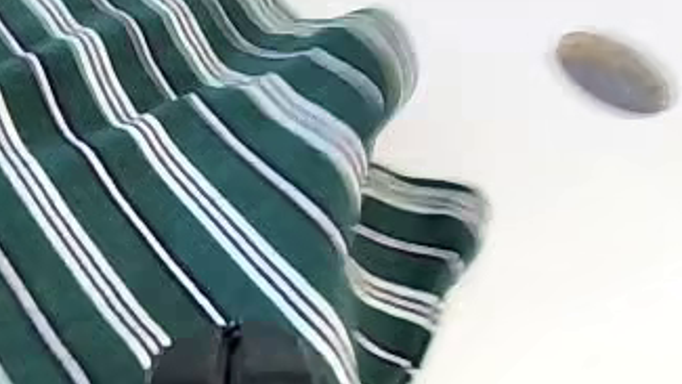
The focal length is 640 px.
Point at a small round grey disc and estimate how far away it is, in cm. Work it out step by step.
Pixel: (615, 72)
Edges: (558, 38), (669, 105)
Apparent size = √((669 − 558)² + (105 − 38)²) = 130 px
True size ≈ 5.1 cm
Depth = focal length × true size ÷ apparent size = 640 × 5.1 ÷ 130 = 25.1 cm
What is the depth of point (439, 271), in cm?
18.8
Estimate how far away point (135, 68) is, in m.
0.203
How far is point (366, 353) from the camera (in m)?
0.171
